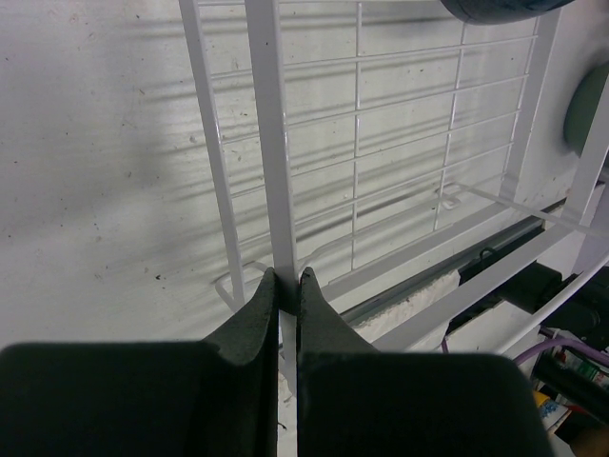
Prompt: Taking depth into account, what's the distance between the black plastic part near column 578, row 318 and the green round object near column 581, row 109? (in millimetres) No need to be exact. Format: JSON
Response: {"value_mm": 242}

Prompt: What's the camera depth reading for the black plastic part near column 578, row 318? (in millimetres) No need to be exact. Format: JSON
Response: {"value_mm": 385}

